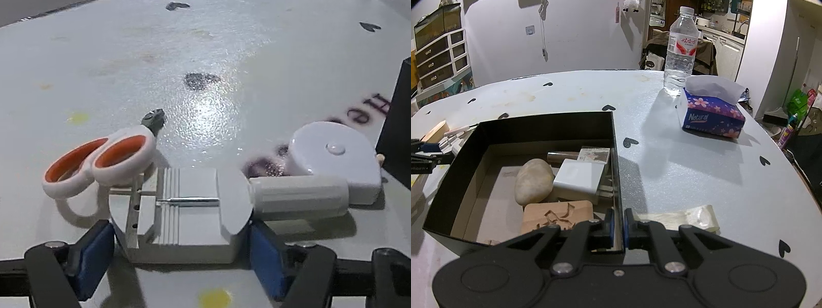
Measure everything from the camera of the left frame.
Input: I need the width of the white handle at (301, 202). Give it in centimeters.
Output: 1.9 centimeters
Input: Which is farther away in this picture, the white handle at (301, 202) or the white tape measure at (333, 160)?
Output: the white tape measure
